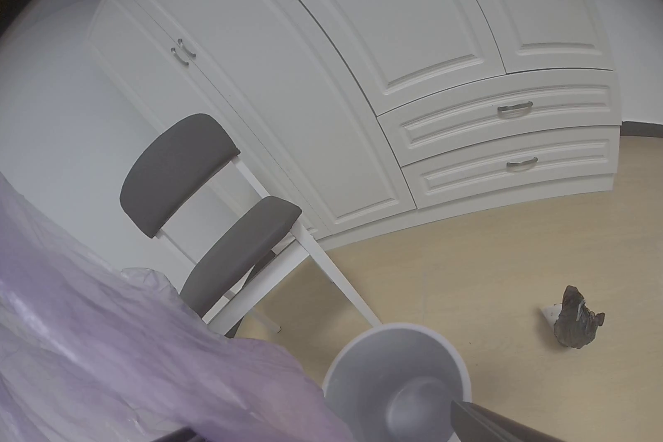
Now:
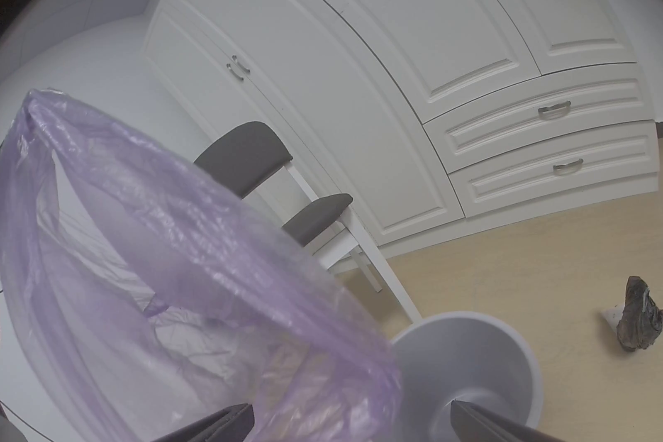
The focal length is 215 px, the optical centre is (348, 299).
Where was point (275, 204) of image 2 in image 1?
[224, 194]
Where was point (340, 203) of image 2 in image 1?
[290, 216]
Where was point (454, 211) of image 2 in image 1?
[406, 202]
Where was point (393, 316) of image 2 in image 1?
[346, 308]
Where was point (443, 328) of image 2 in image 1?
[392, 336]
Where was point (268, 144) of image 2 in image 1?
[214, 139]
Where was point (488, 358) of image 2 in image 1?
[432, 359]
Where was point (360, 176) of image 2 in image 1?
[311, 167]
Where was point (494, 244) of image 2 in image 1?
[444, 235]
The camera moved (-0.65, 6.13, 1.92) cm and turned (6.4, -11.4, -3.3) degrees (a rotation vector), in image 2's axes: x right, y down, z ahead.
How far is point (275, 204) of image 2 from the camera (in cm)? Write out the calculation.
Same point in image 1: (224, 194)
Lens distortion: too large to triangulate
Depth by eye ≈ 100.0 cm
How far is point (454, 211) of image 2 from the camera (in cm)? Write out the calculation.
Same point in image 1: (406, 202)
Lens distortion: too large to triangulate
Depth by eye ≈ 71.6 cm
